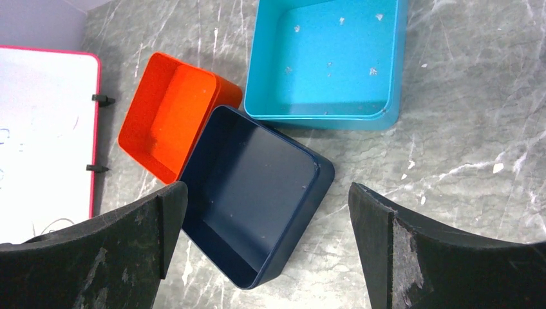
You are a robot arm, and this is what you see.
Which side of the frame should the orange tray at [181, 91] be slid toward to align with the gripper? -> right
i want the orange tray at [181, 91] where the dark blue tray at [258, 179] is. how far left/right, up/down and forward/back in camera terms? Use m. -> 0.151 right, 0.153 down and 0.111 back
